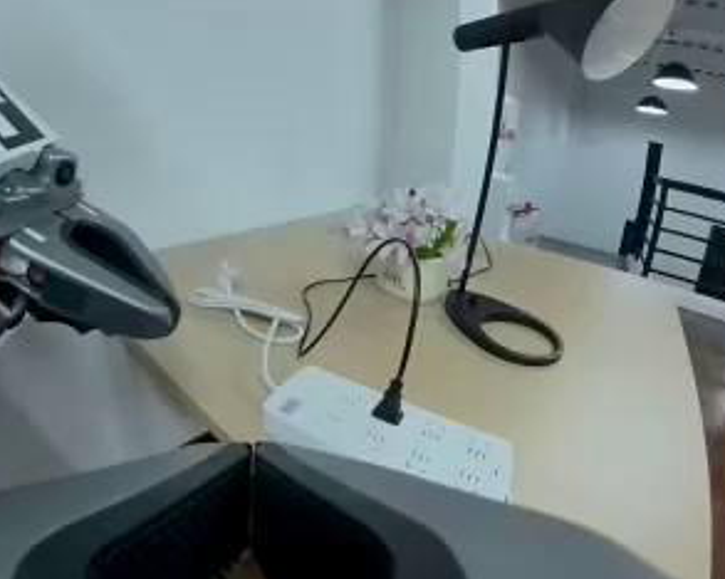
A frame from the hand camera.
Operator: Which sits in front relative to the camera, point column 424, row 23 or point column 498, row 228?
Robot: Point column 424, row 23
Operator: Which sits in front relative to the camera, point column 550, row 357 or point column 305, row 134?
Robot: Point column 550, row 357
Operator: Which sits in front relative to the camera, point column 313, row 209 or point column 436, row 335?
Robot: Point column 436, row 335
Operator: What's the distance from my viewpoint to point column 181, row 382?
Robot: About 15.1 in
